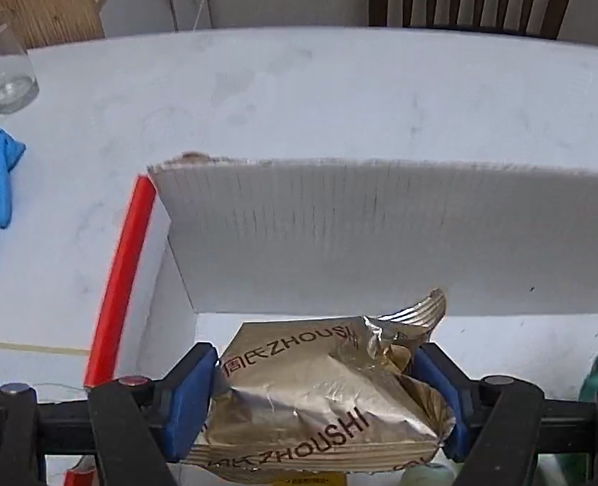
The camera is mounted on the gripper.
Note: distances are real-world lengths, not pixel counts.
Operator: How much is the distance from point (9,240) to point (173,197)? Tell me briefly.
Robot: The Euclidean distance from point (9,240) to point (173,197) measures 18.1cm.
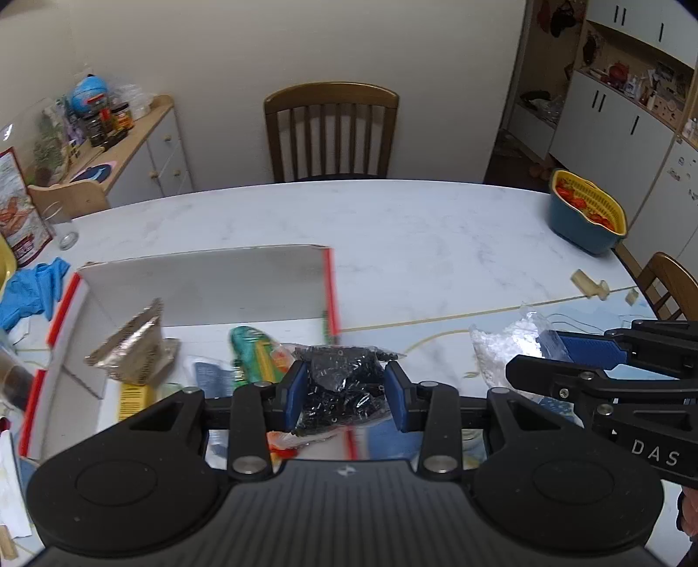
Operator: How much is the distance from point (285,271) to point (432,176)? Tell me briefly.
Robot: The Euclidean distance from point (285,271) to point (432,176) measures 121.8cm.
